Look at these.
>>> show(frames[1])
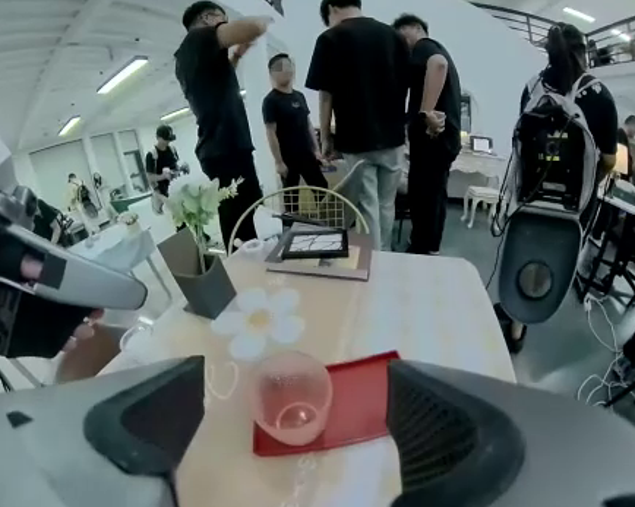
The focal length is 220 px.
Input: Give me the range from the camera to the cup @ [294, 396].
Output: 0.237 metres
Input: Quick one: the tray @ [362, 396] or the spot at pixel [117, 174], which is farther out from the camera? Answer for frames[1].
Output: the spot at pixel [117, 174]
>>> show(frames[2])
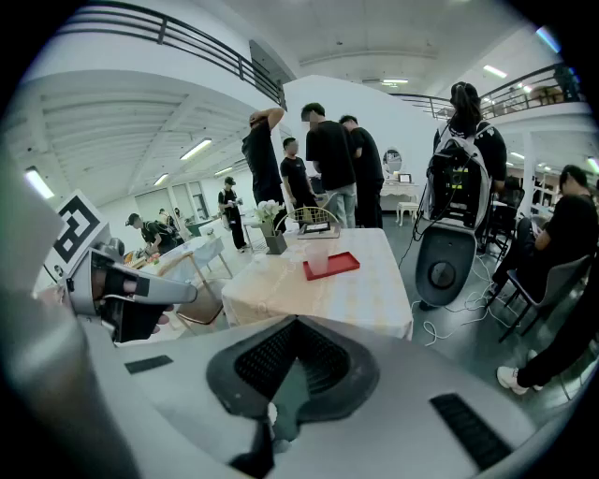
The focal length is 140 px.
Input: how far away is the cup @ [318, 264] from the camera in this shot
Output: 0.458 metres
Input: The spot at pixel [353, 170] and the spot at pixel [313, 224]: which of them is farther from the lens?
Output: the spot at pixel [353, 170]
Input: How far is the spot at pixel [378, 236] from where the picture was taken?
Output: 0.666 metres
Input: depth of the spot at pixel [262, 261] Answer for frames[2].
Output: 0.539 metres
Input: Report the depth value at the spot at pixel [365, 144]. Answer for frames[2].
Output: 1.272 metres
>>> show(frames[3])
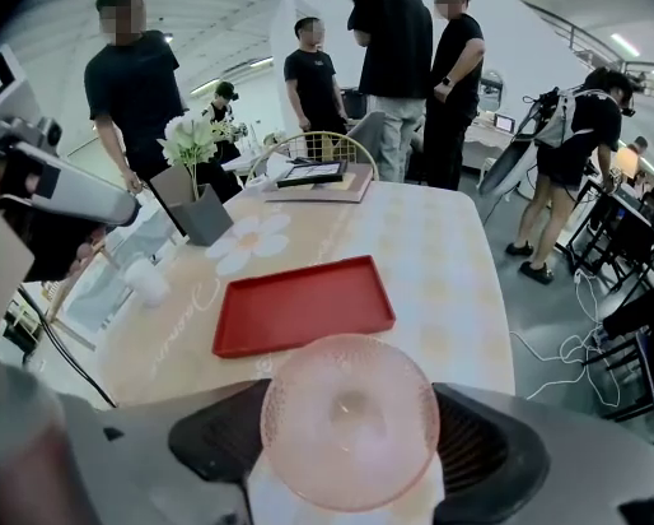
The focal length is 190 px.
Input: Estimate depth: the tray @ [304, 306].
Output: 0.218 metres
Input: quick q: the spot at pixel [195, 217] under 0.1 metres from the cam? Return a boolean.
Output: false
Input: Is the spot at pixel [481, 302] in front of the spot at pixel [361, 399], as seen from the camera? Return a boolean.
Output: false
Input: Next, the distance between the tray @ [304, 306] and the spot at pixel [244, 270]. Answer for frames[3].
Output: 0.131 metres
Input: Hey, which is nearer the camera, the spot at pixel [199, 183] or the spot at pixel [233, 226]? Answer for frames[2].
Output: the spot at pixel [233, 226]
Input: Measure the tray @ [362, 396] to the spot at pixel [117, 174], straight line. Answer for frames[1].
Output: 5.673 metres
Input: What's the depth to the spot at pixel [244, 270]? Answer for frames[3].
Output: 0.292 metres
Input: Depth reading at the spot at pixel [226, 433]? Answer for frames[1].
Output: 0.208 metres
